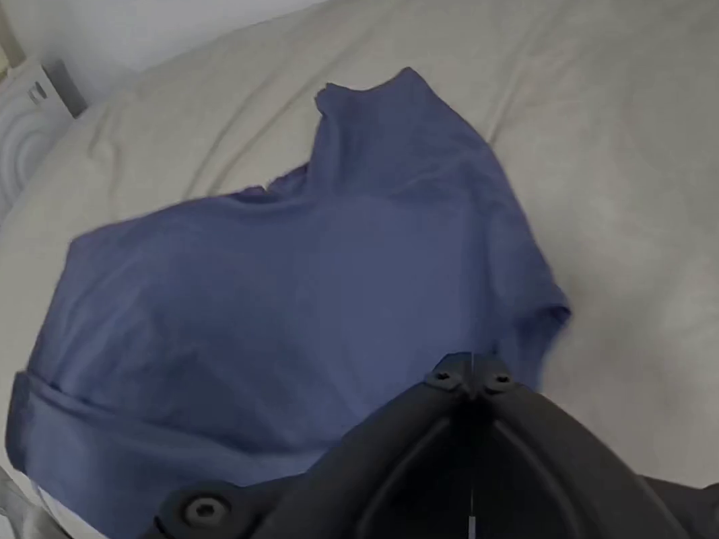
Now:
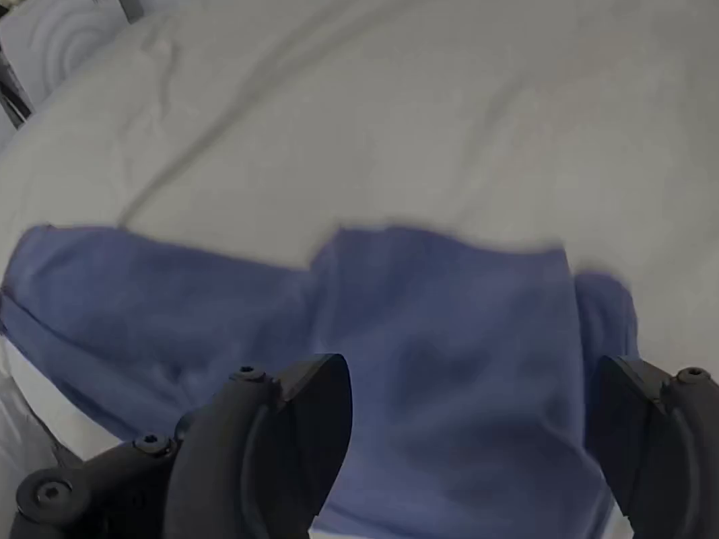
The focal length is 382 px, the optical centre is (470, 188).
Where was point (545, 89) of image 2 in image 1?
[472, 152]
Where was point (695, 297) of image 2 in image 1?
[650, 362]
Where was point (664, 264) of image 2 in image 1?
[613, 333]
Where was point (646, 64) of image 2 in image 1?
[576, 98]
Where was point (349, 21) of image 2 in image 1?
[274, 100]
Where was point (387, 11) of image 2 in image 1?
[310, 83]
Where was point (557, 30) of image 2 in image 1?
[480, 76]
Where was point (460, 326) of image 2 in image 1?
hidden
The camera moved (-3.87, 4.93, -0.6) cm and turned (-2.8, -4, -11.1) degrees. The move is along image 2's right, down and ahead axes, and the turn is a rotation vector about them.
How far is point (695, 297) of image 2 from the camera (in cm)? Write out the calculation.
Match in image 1: (650, 362)
Lens distortion: too large to triangulate
Estimated depth ≈ 20.8 cm
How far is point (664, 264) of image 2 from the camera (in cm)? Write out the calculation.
Match in image 1: (613, 333)
Lens distortion: too large to triangulate
Estimated depth ≈ 22.7 cm
